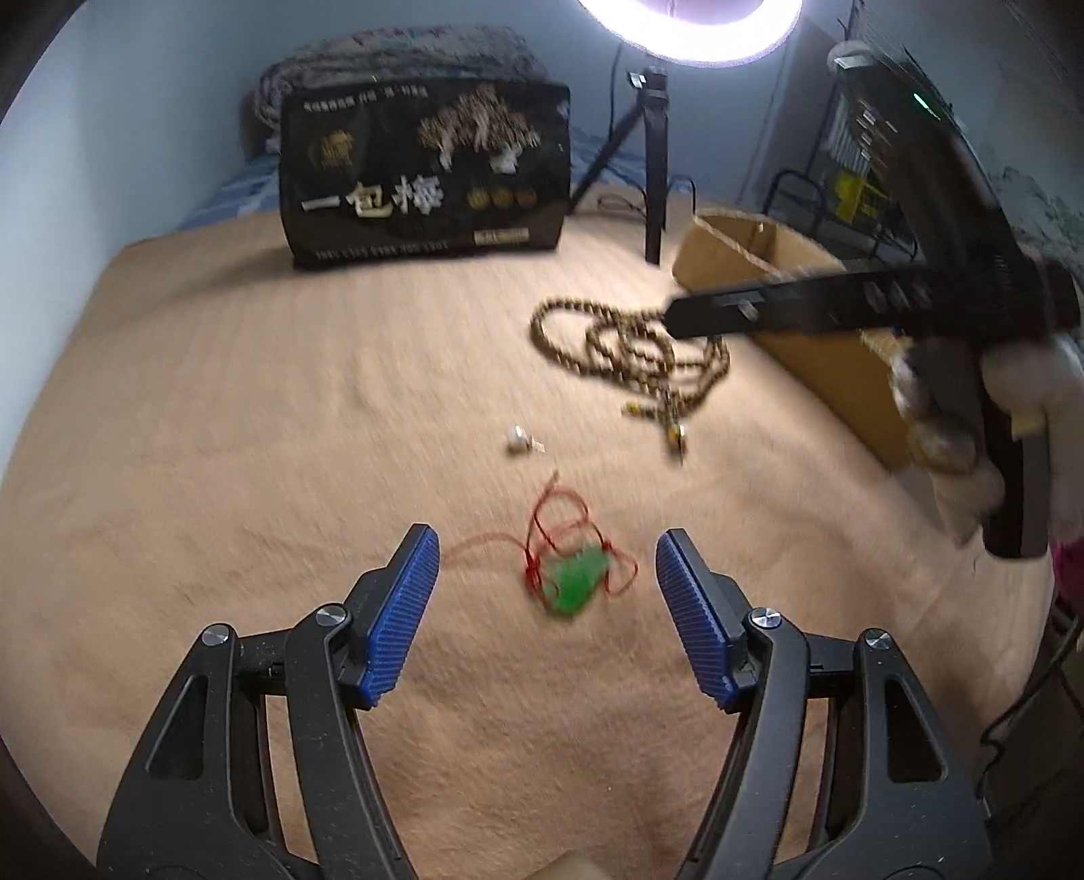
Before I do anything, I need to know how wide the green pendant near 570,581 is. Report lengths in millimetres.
21 mm

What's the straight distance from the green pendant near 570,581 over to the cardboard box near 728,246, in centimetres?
26.3 cm

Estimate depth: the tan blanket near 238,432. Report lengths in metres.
0.172 m

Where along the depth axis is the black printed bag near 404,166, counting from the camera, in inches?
10.5 in

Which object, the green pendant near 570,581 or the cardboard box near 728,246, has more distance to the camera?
the cardboard box

